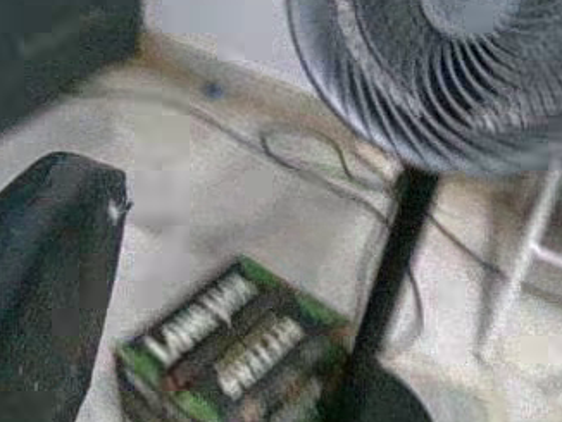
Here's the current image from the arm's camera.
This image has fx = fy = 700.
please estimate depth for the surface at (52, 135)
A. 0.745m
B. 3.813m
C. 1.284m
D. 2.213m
C
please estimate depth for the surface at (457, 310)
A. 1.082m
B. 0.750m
A
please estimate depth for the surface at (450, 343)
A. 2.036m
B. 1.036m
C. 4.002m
B
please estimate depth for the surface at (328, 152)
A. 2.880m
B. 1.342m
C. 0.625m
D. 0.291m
B
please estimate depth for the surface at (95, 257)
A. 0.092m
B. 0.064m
A
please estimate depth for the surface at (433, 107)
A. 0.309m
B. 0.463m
B
